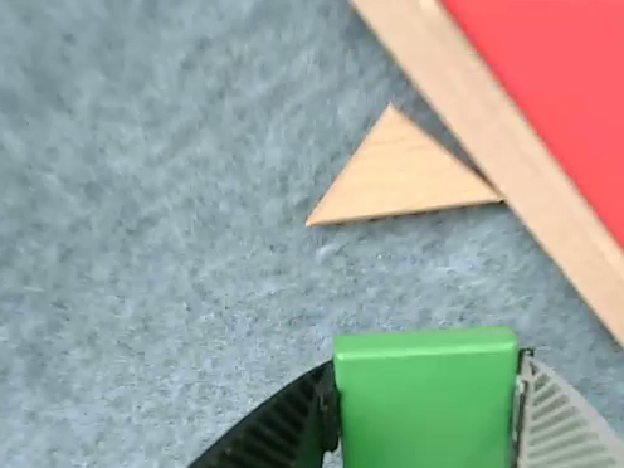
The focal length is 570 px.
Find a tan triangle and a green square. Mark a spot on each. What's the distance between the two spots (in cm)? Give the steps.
Tan triangle: at (401, 172), depth: about 13.3 cm
Green square: at (427, 395), depth: about 11.9 cm
Difference across the image: about 5.0 cm
Depth difference = 13.3 - 11.9 = 1.4 cm
Total distance = sqrt(difference across the image^2 + depth difference^2) = sqrt(5.0^2 + 1.4^2) = 5.2 cm
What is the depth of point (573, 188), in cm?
13.7
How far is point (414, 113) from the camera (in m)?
0.136
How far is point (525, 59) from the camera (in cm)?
12.2
